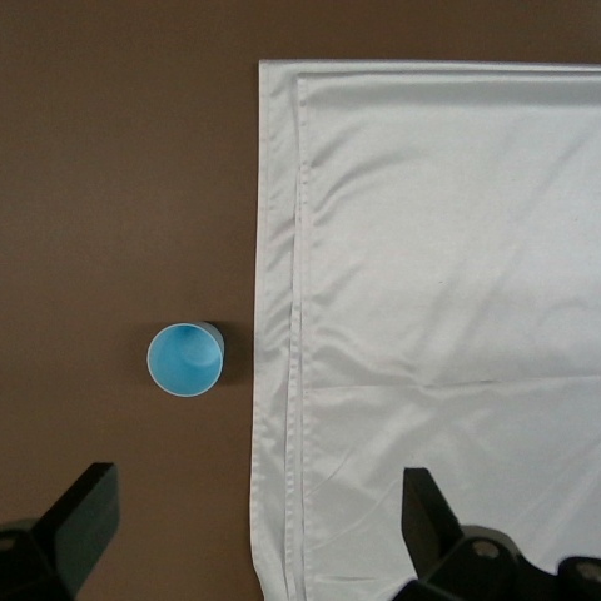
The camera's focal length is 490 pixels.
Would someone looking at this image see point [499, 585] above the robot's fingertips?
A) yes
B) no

B) no

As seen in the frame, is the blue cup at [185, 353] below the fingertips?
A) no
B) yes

A) no

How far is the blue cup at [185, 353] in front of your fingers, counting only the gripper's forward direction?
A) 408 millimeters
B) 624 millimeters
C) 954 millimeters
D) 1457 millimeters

A) 408 millimeters

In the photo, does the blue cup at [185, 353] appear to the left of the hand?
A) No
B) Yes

B) Yes

